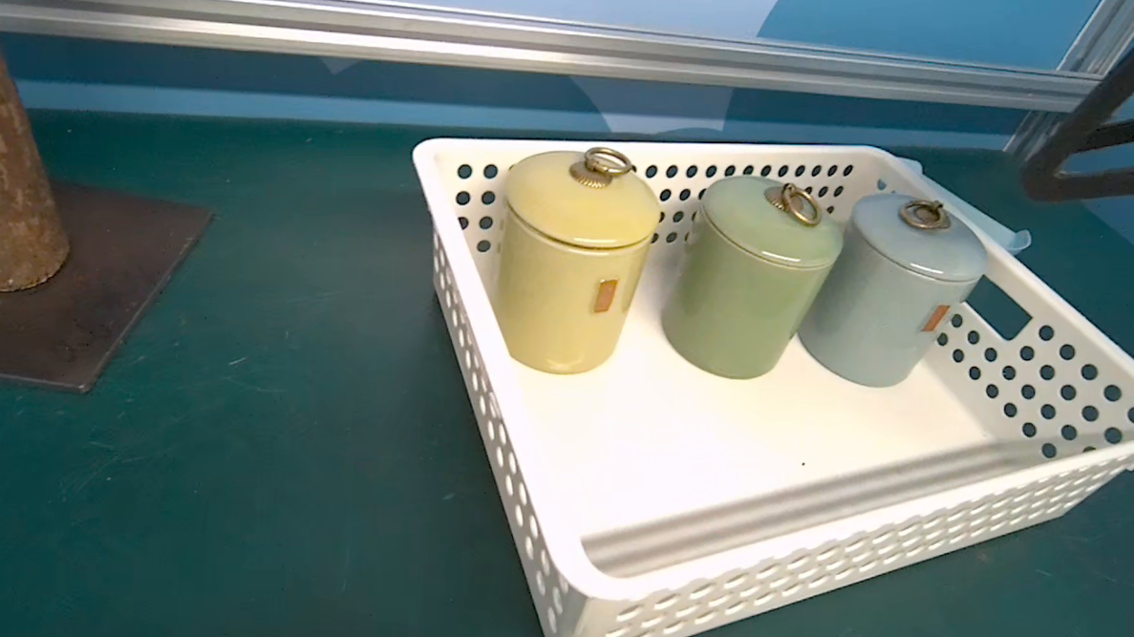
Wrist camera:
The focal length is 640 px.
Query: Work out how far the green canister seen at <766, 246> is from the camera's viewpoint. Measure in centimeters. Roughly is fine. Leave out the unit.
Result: 32
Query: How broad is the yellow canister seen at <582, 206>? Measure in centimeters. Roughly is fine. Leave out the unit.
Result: 7
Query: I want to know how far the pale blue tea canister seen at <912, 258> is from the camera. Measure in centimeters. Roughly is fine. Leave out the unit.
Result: 34
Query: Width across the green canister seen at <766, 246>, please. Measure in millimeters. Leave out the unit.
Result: 70
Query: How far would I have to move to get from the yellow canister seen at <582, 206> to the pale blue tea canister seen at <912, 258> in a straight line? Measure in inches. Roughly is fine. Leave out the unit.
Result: 7
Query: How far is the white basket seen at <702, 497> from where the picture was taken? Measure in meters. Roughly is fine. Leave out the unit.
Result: 0.31
